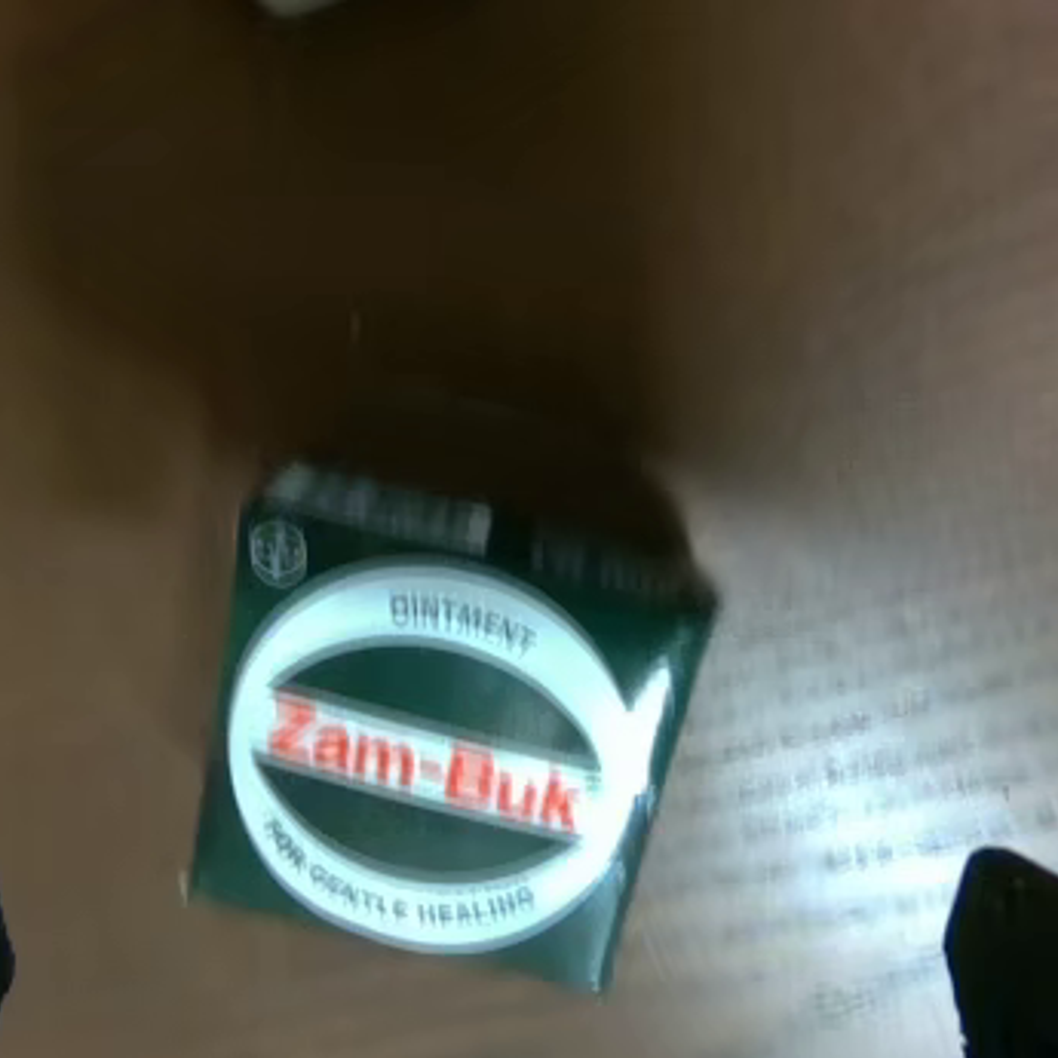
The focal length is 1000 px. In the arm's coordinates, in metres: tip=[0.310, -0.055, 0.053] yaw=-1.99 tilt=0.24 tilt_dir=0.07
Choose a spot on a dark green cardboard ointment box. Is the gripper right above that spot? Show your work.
Dark green cardboard ointment box: pixel (467, 645)
Where the gripper would land: (478, 739)
Offset right in the picture ~ -0.002 m
Offset up in the picture ~ 0.014 m
Picture right, in the arm's axes = (cos(yaw), sin(yaw)) = (cos(-1.99), sin(-1.99)) = (-0.407, -0.913)
Picture up, in the arm's axes = (-sin(yaw), cos(yaw)) = (0.913, -0.407)
Move = offset right * picture right + offset up * picture up = -0.002 * (-0.407, -0.913) + 0.014 * (0.913, -0.407) = (0.014, -0.004) m
New position = tip + move = (0.310, -0.055) + (0.014, -0.004) = (0.324, -0.059) m
Distance to move = sqrt(0.014**2 + (-0.004)**2) = 0.015 m
Lined up (within 0.02 m)? 0.015 < 0.02, so yes
